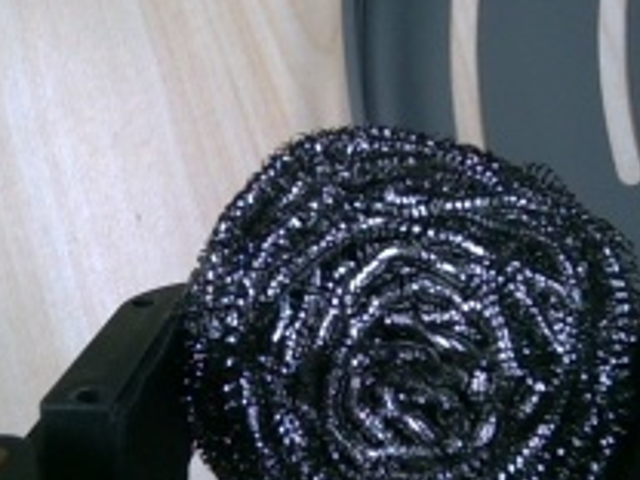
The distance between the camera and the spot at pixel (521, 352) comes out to 62 mm.
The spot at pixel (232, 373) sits 67 mm from the camera.
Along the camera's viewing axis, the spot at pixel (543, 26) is 186 mm out.
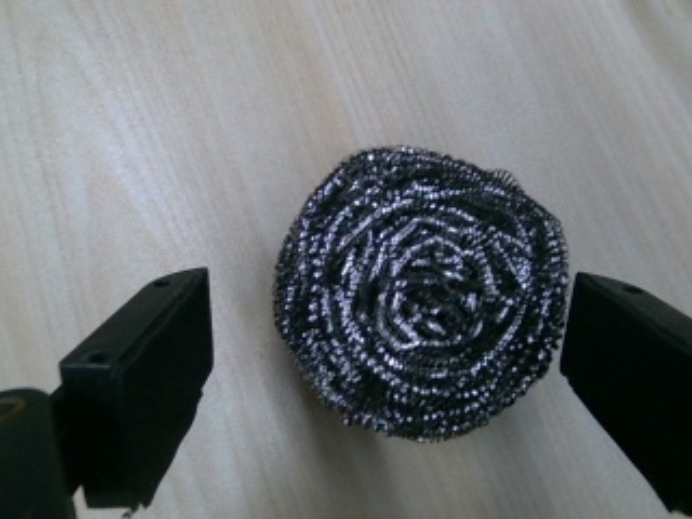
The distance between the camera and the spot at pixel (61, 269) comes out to 125 mm.
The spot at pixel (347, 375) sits 89 mm from the camera.
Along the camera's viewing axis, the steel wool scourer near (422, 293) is 86 mm out.
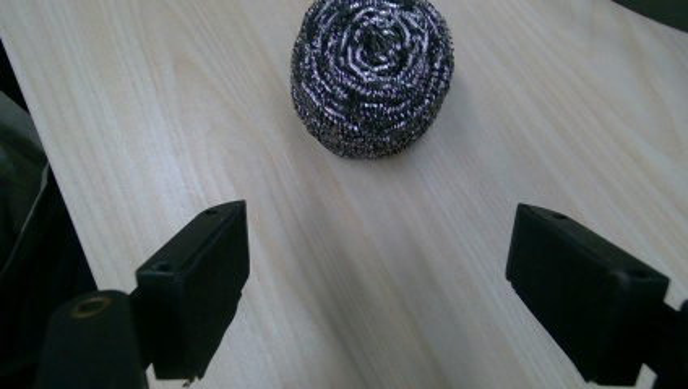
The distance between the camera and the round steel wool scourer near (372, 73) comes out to 116 mm.
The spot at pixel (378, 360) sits 135 mm from the camera.
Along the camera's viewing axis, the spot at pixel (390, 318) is 138 mm out.
